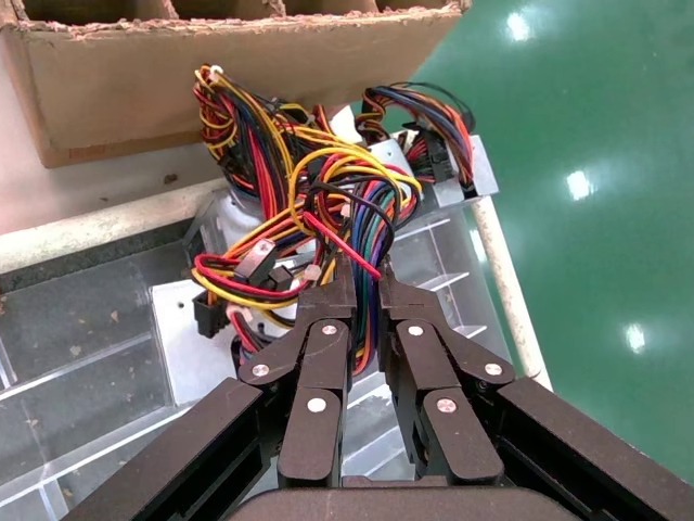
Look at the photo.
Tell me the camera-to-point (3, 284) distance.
I'd estimate 407mm.
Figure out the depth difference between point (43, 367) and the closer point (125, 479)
347mm.
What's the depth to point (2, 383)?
403mm or so.
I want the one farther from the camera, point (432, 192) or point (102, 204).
Point (102, 204) sits farther back.
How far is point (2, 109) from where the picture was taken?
508mm, roughly.
